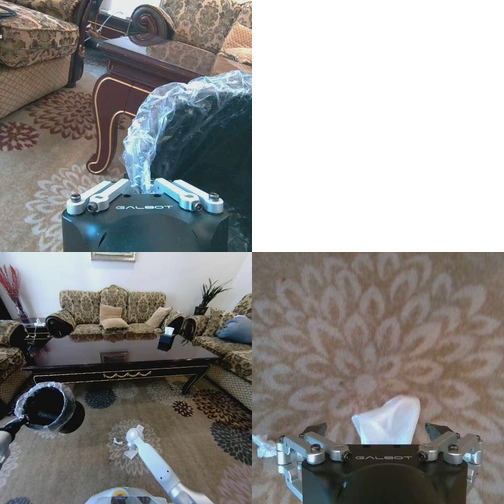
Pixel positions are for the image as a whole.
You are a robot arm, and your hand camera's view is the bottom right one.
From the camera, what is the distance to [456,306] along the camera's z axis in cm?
31.8

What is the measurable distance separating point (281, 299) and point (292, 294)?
19 millimetres

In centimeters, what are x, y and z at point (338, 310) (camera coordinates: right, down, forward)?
(-6.3, -10.5, 31.7)

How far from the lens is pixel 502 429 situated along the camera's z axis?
0.943ft

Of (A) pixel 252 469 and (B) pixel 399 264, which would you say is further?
(B) pixel 399 264

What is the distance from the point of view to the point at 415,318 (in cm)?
31.5

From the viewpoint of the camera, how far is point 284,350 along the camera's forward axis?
30.4cm

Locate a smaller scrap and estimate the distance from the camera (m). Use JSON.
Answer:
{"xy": [262, 445], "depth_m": 0.269}

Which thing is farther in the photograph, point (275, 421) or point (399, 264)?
point (399, 264)

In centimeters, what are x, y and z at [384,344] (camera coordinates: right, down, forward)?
(0.9, -5.0, 30.8)

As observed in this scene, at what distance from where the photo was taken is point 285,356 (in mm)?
303

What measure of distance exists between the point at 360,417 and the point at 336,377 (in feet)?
0.223

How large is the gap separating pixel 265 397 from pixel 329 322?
148 millimetres

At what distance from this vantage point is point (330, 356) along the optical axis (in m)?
0.304

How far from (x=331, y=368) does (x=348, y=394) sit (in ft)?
0.156

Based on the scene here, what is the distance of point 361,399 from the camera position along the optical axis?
29.3 cm

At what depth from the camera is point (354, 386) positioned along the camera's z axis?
0.972 ft
